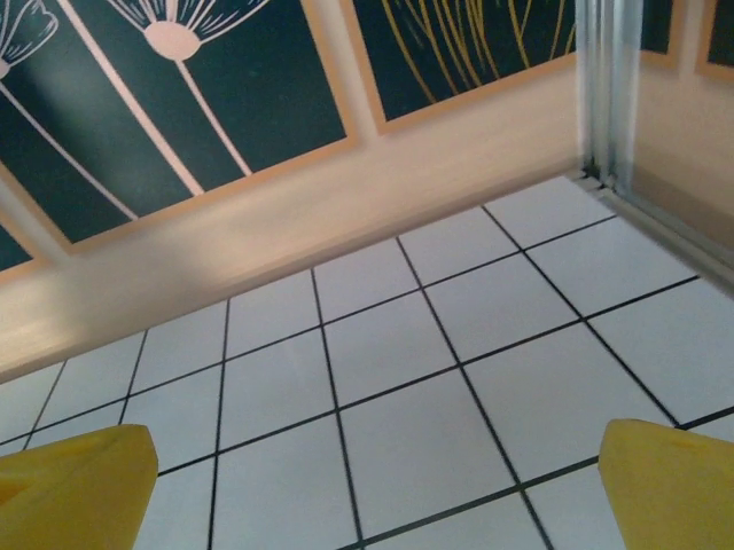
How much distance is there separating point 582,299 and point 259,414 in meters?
0.274

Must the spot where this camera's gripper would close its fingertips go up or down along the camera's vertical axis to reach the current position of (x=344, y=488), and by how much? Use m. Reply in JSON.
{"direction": "down", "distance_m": 0.103}

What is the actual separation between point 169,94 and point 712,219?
19.96 inches

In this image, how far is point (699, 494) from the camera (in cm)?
6.6

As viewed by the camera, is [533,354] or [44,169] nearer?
[533,354]

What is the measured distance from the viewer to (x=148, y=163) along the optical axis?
440 millimetres

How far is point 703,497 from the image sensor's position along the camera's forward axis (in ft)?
0.215

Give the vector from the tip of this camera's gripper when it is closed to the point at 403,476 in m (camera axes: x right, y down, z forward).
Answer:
(0.021, 0.093, 0.199)

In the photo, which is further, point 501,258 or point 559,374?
point 501,258

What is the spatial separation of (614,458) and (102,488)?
9.5cm

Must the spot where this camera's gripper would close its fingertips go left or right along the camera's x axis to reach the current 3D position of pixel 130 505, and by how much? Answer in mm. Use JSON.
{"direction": "left", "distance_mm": 47}

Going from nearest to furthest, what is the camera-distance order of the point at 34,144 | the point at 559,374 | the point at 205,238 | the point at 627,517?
the point at 627,517 → the point at 559,374 → the point at 34,144 → the point at 205,238

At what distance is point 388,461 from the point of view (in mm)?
302

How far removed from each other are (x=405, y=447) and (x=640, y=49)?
42.7 cm

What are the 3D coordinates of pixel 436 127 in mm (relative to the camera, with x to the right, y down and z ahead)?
(74, -161, 478)

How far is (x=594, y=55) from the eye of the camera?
454mm

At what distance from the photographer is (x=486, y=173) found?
51.9cm

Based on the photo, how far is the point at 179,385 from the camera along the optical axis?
1.382ft

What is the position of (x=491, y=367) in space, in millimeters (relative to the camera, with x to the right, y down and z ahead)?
(92, 65, 335)

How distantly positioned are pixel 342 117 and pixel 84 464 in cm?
42.7

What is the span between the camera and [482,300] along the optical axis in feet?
1.279

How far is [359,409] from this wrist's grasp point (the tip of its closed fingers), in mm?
256

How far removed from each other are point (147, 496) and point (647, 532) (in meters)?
0.095

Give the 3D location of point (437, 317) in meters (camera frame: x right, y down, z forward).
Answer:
(0.061, 0.033, 0.392)

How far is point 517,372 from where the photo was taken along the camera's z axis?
0.325 metres

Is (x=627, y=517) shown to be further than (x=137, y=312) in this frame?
No

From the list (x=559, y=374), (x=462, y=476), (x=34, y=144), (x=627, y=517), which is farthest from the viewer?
(x=34, y=144)
